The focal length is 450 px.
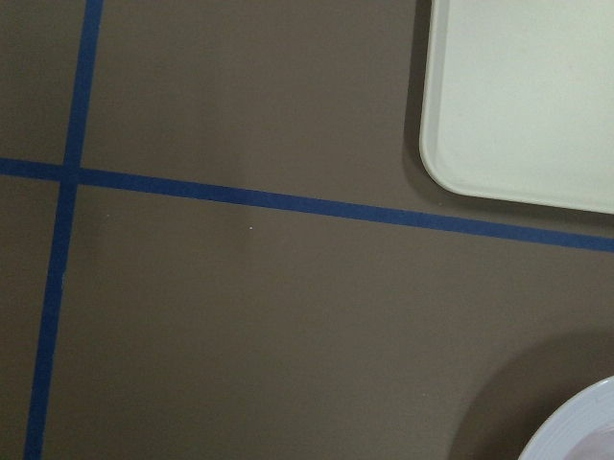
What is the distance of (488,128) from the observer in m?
0.303

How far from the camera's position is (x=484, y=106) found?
0.303 metres

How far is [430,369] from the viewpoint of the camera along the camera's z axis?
0.961 feet

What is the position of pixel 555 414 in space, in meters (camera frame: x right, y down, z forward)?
(0.149, 0.110, 0.267)

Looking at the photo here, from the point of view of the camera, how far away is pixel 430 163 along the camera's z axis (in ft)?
0.937

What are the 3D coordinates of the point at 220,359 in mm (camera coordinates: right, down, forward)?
(-54, 79, 277)

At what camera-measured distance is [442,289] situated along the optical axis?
29.7 centimetres

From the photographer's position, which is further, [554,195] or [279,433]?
[554,195]

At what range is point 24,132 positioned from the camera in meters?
0.268

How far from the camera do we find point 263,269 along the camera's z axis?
0.283m

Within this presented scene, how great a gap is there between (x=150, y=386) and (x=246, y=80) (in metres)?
0.200

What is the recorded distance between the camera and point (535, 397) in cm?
30.1

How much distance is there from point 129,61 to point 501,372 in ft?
1.031

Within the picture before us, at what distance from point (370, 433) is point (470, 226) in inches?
5.94

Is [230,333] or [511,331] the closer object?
[230,333]

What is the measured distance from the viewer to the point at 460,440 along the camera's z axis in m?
0.293

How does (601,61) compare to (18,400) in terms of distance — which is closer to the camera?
(18,400)

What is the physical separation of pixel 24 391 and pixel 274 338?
0.150 meters

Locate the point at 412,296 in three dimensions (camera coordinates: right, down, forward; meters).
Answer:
(0.069, 0.042, 0.294)

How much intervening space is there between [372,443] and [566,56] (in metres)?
0.297

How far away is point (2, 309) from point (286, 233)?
0.571 feet
